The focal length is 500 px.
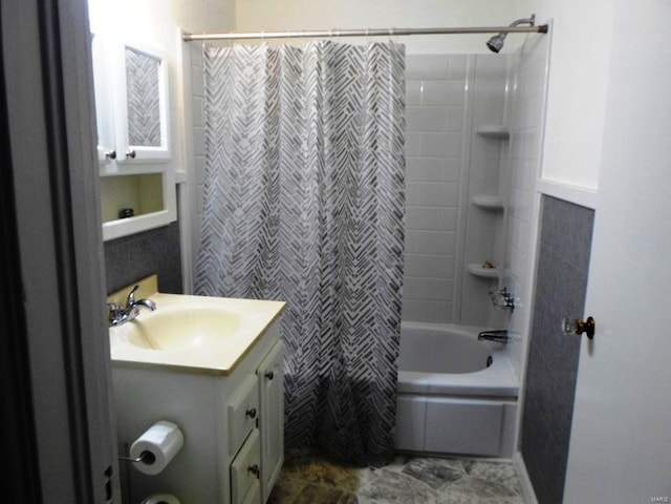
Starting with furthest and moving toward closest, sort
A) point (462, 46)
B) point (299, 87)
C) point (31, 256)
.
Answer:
point (462, 46) → point (299, 87) → point (31, 256)

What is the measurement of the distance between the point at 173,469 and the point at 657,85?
4.82 ft

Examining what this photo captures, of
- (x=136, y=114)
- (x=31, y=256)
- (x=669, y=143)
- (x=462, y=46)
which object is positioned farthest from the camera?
(x=462, y=46)

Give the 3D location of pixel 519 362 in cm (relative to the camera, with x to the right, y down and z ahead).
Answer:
(81, 48, 221)

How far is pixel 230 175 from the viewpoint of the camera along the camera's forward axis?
218 cm

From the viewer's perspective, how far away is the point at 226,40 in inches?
92.6

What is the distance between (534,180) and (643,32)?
3.60ft

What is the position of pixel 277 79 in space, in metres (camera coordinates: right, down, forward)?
(-0.24, -0.72, 2.11)

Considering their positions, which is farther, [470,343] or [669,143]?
[470,343]

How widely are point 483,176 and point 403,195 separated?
0.91 meters

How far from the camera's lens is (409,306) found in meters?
3.01

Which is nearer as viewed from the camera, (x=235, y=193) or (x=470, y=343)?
(x=235, y=193)

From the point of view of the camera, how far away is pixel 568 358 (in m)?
1.56

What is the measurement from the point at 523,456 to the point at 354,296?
0.97m

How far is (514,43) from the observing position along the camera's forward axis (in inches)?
104

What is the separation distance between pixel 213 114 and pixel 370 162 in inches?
28.2

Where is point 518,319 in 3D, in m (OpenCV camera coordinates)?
(0.82, 0.30, 2.26)

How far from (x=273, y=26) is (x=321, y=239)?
142 centimetres

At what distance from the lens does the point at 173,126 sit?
2.05 metres

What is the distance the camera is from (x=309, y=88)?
207 centimetres

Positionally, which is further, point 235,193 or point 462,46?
point 462,46

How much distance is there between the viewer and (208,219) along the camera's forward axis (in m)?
2.22

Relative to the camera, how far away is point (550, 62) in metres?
1.92
